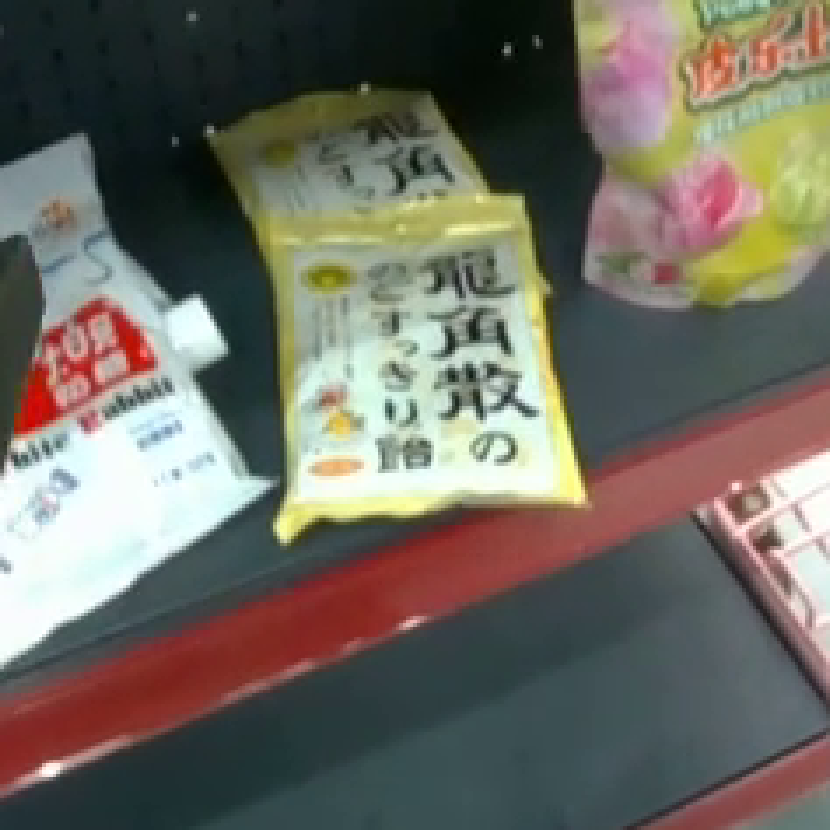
Operator: For my lab report, what is the width of the lower-tier snack bags at (x=415, y=369)?
A. 4.6 centimeters
B. 19.9 centimeters
C. 12.2 centimeters
D. 7.5 centimeters
Robot: C.
Operator: Find the distance between the lower-tier snack bags at (x=415, y=369) and the camera.
A. 25.1 centimeters
B. 52.2 centimeters
Robot: B.
